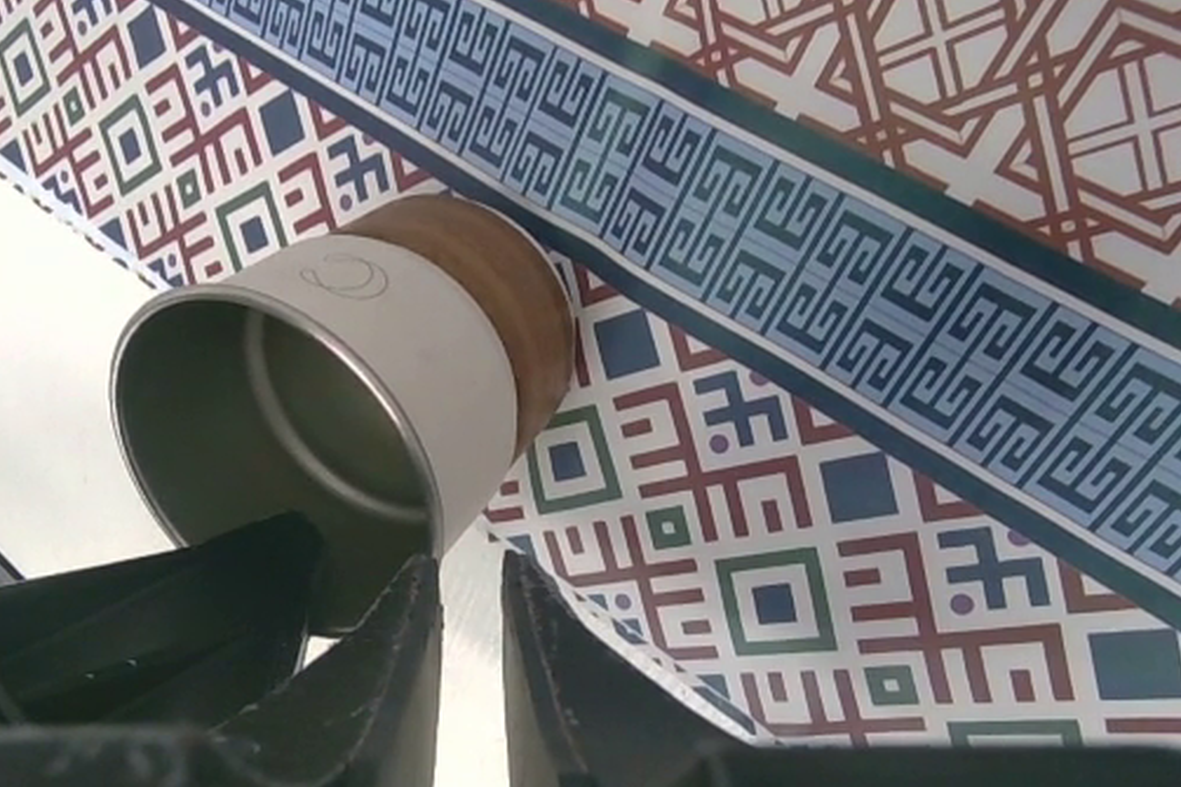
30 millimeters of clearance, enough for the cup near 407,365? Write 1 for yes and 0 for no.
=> 0
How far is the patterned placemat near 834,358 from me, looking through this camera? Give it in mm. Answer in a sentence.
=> The range from the camera to the patterned placemat near 834,358 is 196 millimeters.
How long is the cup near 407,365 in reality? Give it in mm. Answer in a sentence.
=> The overall length of the cup near 407,365 works out to 105 millimeters.
